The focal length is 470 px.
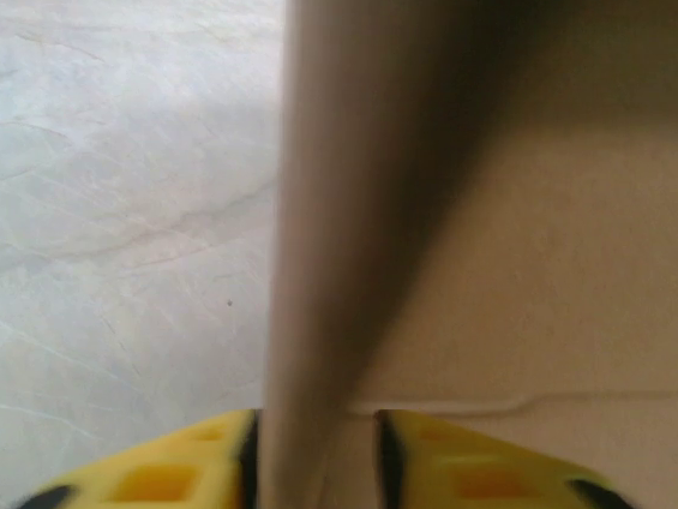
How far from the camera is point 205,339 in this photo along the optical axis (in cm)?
16.1

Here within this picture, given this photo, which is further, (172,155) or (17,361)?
(172,155)

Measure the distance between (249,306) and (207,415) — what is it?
4.0 centimetres

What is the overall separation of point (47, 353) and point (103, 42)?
0.560 ft

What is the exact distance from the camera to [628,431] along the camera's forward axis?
15.4 cm

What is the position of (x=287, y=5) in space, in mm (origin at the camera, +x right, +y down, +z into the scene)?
(-30, -144, 271)

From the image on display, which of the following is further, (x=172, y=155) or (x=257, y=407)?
(x=172, y=155)

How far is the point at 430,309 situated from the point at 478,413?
1.52 inches

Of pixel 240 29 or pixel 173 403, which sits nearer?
pixel 173 403

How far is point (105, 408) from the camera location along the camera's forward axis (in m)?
0.146

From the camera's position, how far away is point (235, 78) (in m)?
0.235

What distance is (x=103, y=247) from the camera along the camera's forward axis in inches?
6.93

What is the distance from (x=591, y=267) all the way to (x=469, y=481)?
13.8 centimetres

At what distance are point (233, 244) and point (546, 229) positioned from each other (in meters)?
0.122

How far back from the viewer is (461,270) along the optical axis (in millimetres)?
179

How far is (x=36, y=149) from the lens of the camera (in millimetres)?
198

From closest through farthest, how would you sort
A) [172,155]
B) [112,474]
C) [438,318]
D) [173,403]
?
[112,474] → [173,403] → [438,318] → [172,155]

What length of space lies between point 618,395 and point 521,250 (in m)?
0.058

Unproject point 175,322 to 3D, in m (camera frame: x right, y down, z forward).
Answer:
(-0.058, 0.024, 0.163)

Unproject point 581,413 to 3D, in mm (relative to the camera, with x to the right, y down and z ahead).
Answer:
(79, 52, 156)

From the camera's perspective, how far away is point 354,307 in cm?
17.2

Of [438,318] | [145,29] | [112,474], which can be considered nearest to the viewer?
[112,474]

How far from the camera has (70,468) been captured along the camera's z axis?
13.6 centimetres
